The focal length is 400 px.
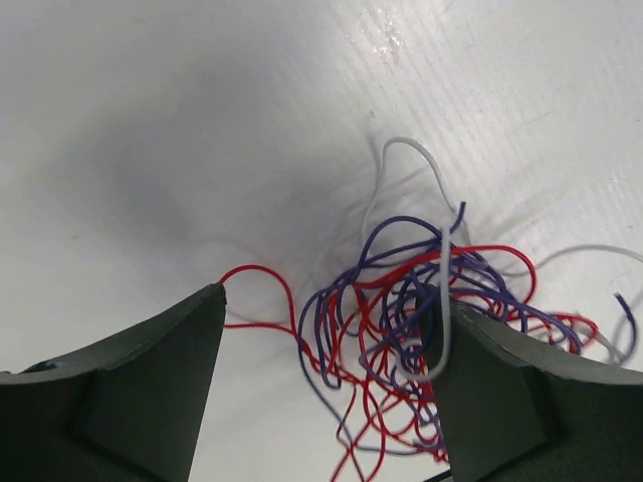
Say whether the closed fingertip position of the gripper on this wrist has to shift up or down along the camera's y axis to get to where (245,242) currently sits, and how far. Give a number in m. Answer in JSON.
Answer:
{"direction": "up", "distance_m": 0.019}

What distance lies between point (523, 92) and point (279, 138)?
0.090 m

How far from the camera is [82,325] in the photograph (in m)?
0.172

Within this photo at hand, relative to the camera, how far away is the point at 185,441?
0.359 feet

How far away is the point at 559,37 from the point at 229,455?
0.808ft

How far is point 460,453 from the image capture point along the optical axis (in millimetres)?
106

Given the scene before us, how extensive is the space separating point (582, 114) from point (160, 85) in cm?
15.3

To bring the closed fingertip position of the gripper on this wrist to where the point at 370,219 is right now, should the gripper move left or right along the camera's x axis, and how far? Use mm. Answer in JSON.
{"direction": "right", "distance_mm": 20}

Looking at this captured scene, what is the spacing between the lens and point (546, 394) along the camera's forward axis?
6.5 cm

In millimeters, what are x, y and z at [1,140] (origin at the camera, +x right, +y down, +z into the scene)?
(-112, -37, 135)

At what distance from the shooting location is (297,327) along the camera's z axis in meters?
0.182

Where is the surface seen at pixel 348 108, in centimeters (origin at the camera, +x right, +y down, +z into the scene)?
(0.9, -4.9, 13.9)

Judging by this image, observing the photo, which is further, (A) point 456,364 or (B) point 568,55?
(B) point 568,55

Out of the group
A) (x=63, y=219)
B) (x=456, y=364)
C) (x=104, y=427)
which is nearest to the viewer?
(x=104, y=427)

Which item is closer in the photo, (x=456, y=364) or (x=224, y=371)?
(x=456, y=364)

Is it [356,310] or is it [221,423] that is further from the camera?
[221,423]

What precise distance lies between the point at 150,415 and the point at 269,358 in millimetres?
103

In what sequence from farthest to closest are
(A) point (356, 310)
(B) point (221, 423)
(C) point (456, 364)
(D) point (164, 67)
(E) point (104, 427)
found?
(B) point (221, 423) > (A) point (356, 310) > (D) point (164, 67) > (C) point (456, 364) > (E) point (104, 427)

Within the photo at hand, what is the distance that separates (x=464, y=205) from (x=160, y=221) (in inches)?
4.76

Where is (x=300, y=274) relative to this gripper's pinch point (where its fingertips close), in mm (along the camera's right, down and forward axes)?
(-8, -5, 19)

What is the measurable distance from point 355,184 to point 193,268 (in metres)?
0.075

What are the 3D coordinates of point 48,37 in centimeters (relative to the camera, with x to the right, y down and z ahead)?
(-8.6, -6.6, 12.3)

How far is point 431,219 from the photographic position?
162 millimetres

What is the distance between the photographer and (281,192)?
0.152 m

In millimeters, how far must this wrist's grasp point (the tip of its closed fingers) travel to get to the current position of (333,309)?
31

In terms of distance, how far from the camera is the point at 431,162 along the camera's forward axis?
0.151 metres

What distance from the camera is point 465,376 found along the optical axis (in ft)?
0.334
